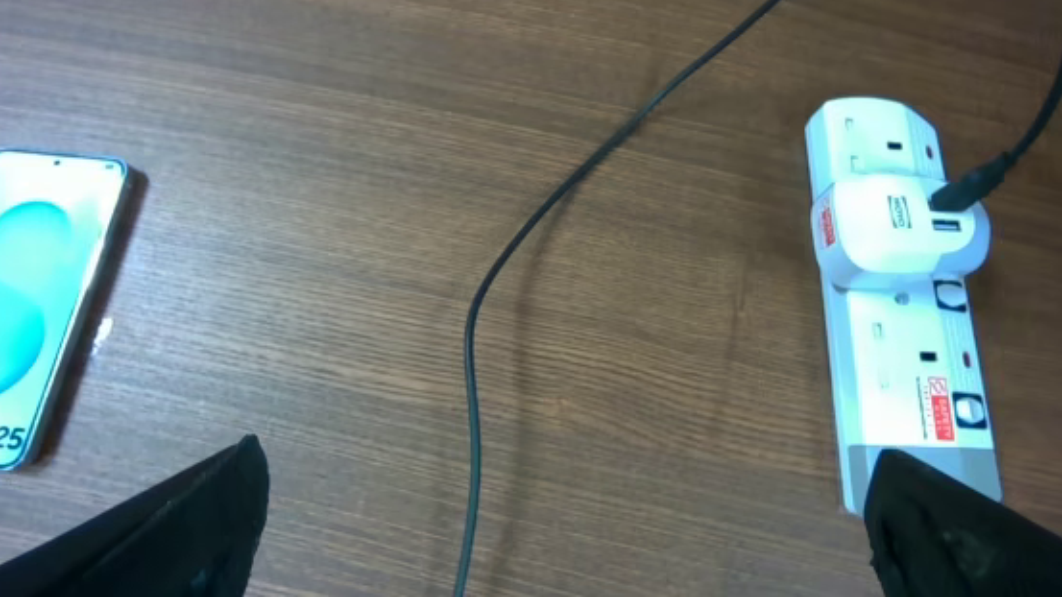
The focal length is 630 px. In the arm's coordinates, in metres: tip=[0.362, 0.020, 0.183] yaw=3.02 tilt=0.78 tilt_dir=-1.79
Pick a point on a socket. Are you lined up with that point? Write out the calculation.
Socket: pixel (901, 334)
Going straight down, the gripper lands at: (528, 476)
Gap right in the image ≈ 0.166 m
Gap up in the image ≈ 0.061 m
Image right, in the arm's axes = (cos(yaw), sin(yaw)) = (cos(3.02), sin(3.02)) = (-0.993, 0.121)
Image up, in the arm's axes = (-sin(yaw), cos(yaw)) = (-0.121, -0.993)
Move = gap right * image right + gap up * image up = 0.166 * (-0.993, 0.121) + 0.061 * (-0.121, -0.993) = (-0.172, -0.040) m
Target = tip + move = (0.362, 0.020) + (-0.172, -0.040) = (0.190, -0.020) m
Distance to move = sqrt((-0.172)^2 + (-0.040)^2) = 0.177 m
Lined up (within 0.02 m)? 0.177 >= 0.02, so no
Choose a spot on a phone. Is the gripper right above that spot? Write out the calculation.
Phone: pixel (47, 202)
Going straight down, the gripper lands at: (528, 476)
Gap right in the image ≈ -0.231 m
Gap up in the image ≈ 0.119 m
Image right, in the arm's axes = (cos(yaw), sin(yaw)) = (cos(3.02), sin(3.02)) = (-0.993, 0.121)
Image up, in the arm's axes = (-sin(yaw), cos(yaw)) = (-0.121, -0.993)
Move = gap right * image right + gap up * image up = -0.231 * (-0.993, 0.121) + 0.119 * (-0.121, -0.993) = (0.215, -0.146) m
Target = tip + move = (0.362, 0.020) + (0.215, -0.146) = (0.577, -0.126) m
Distance to move = sqrt(0.215^2 + (-0.146)^2) = 0.260 m
Lined up (within 0.02 m)? 0.260 >= 0.02, so no
